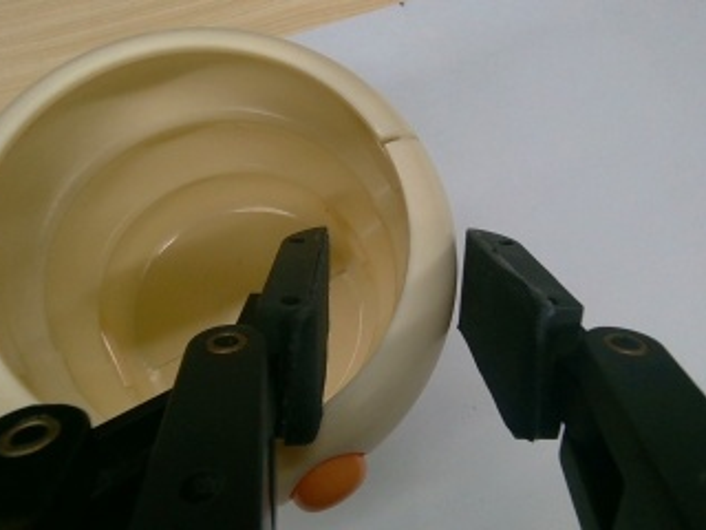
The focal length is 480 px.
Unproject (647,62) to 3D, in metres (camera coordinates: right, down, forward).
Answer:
(0.146, -0.100, 0.232)

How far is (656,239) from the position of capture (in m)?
0.21

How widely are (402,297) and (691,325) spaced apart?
177 mm

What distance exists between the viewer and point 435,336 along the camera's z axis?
0.278 ft

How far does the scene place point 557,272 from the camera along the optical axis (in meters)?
0.20

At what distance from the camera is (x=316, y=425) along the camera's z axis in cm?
7.3

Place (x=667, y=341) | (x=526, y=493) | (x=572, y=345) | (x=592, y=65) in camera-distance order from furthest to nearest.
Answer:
(x=592, y=65) → (x=667, y=341) → (x=526, y=493) → (x=572, y=345)

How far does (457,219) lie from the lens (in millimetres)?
201

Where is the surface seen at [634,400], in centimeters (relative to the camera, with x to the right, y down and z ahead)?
(3.6, 1.7, 5.9)

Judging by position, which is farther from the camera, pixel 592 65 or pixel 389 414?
pixel 592 65

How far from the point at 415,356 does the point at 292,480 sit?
0.03m

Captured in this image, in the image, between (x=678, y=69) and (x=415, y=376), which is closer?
(x=415, y=376)

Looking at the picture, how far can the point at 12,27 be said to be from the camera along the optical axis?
226mm

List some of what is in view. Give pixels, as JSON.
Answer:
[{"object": "cream bowl", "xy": [184, 221]}]

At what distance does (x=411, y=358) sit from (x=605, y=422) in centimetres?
3.1

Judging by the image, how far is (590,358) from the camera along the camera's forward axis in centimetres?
6.8

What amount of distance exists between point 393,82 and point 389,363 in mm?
169

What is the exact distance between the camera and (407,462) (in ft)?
0.57
